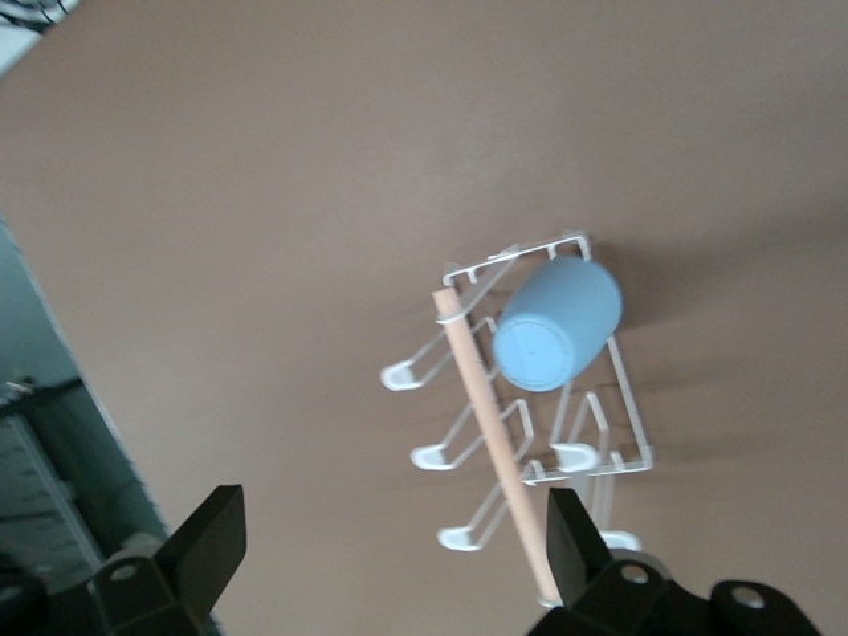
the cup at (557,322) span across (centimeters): 7
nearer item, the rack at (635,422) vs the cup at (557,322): cup
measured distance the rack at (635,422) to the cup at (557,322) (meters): 0.22
